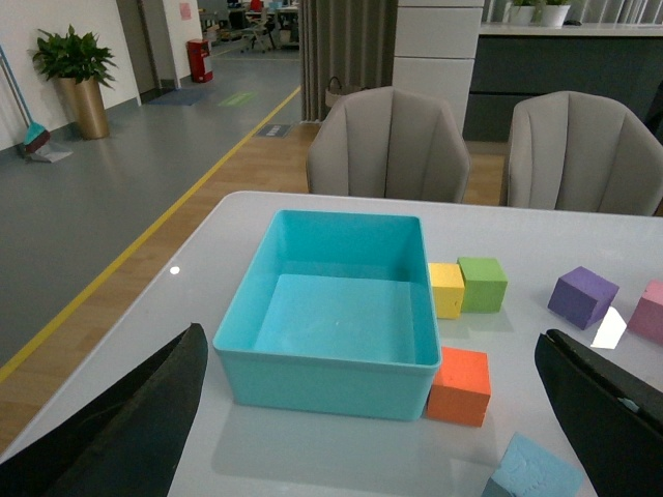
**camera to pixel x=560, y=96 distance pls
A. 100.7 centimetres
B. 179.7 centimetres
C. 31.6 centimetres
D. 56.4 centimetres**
A

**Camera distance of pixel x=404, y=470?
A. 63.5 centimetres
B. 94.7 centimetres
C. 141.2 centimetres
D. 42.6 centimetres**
D

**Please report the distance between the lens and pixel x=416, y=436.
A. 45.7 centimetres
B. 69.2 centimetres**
A

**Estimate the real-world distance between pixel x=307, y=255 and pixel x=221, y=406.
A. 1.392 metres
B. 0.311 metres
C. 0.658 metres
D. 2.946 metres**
B

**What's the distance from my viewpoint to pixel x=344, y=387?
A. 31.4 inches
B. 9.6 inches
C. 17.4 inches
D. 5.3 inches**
C

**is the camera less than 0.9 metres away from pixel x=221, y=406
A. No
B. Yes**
B

